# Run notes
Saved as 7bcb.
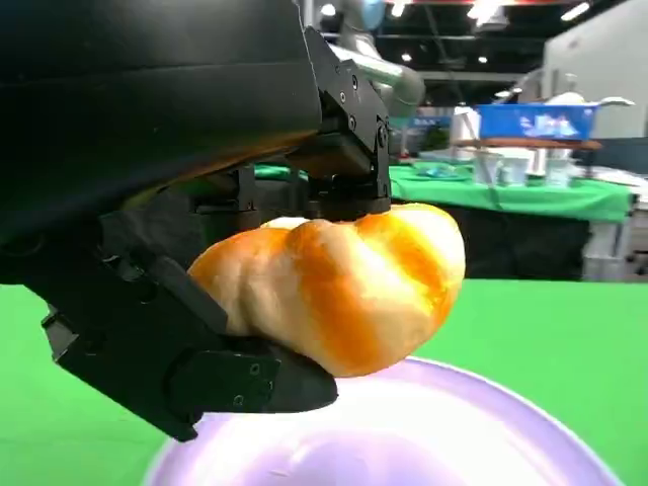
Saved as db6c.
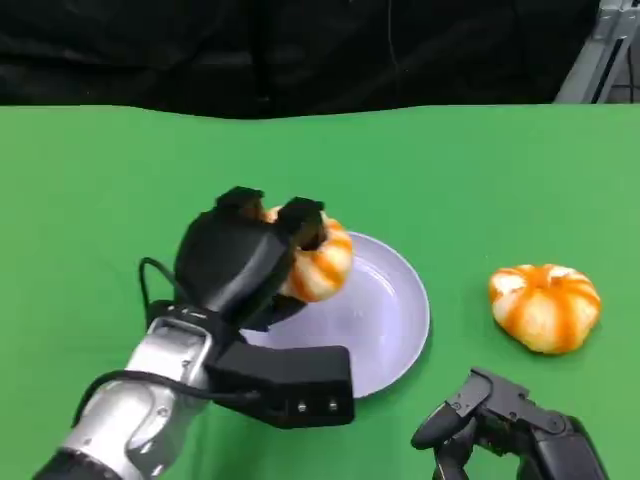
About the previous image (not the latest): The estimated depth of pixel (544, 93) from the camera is 138.0 cm.
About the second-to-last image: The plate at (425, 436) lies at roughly 21.9 cm from the camera.
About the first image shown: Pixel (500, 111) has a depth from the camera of 87.4 cm.
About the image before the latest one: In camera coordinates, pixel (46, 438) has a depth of 21.6 cm.
